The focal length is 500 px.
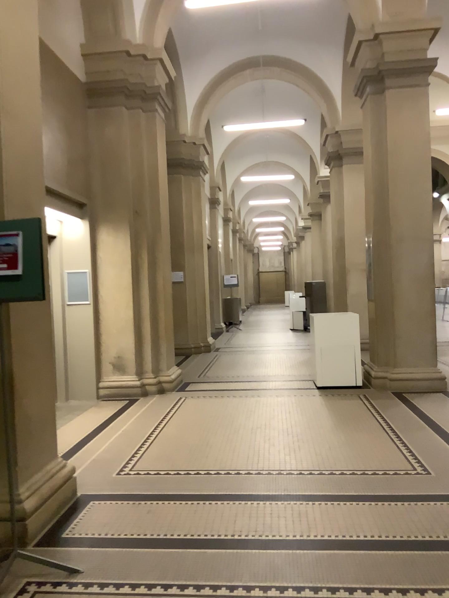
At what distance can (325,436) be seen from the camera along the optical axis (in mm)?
4477

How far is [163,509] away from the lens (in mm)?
3234

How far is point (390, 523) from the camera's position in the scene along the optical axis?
2941 mm

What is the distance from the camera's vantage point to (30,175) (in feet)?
10.2

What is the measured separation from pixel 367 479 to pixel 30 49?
365cm

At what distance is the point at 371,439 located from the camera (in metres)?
4.36

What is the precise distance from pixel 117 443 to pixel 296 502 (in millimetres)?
1957

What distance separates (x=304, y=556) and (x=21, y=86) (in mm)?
3123

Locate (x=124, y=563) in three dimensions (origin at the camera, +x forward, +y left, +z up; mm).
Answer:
(2615, 535, -1401)

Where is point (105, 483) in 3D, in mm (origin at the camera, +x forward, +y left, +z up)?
(3686, 893, -1385)

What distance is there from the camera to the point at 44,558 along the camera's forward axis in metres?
2.60

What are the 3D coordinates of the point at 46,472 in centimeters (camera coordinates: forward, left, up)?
(325, 117, -114)

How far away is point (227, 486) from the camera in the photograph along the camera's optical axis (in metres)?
3.57

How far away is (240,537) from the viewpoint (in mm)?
2836

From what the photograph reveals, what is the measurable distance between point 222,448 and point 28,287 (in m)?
2.52

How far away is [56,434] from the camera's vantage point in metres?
3.60

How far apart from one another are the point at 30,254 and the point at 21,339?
788 mm
